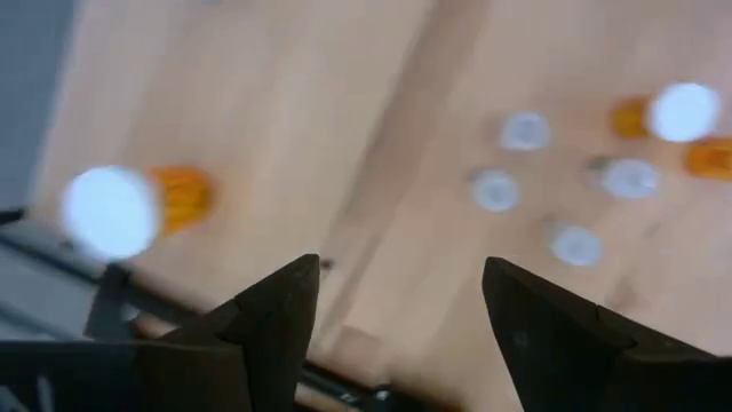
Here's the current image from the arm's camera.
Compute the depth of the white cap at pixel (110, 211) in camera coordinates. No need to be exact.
approximately 17 centimeters
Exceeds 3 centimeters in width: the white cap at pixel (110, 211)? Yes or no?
yes
